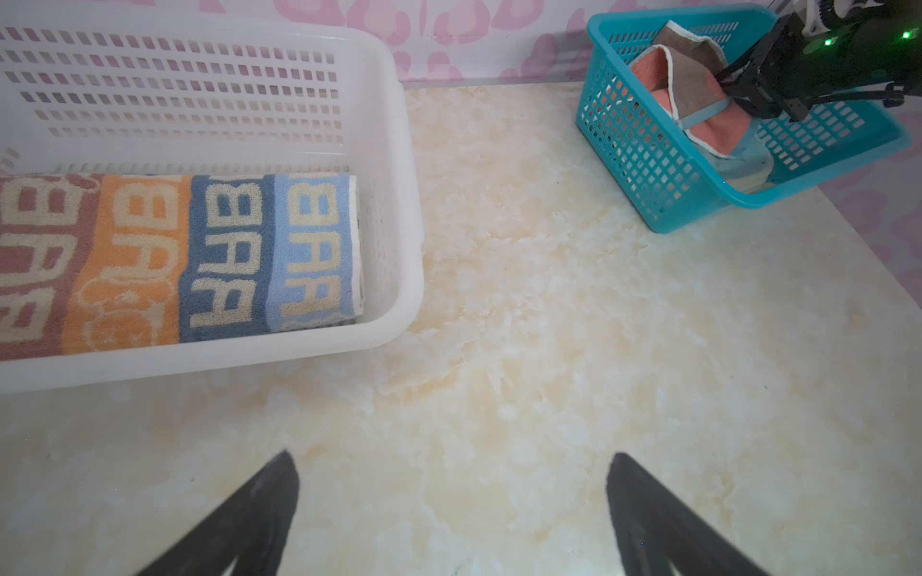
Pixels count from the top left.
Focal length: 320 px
Measure the gap from the fingertips to the lettered towel @ (200, 259). No need to be exact. 10 inches
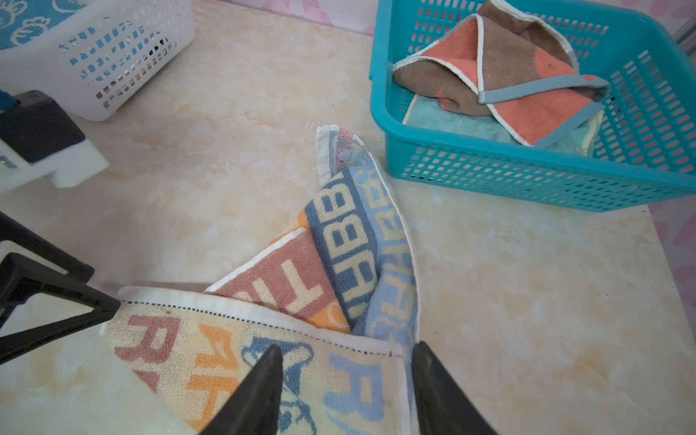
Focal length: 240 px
Measure the gap from the fingertips to the orange-brown towel @ (519, 63). No need to be exact. 15 inches
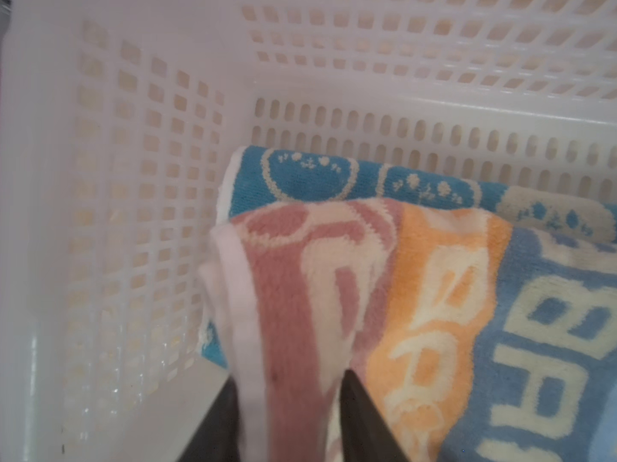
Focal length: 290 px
Measure the gap from the fingertips to the lettered towel @ (558, 344). No need to be exact. 5 inches
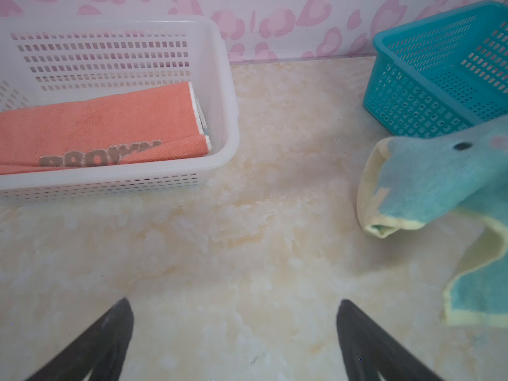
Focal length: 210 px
Measure the gap from the fingertips to the orange towel @ (93, 132). No need to be exact. 11 inches
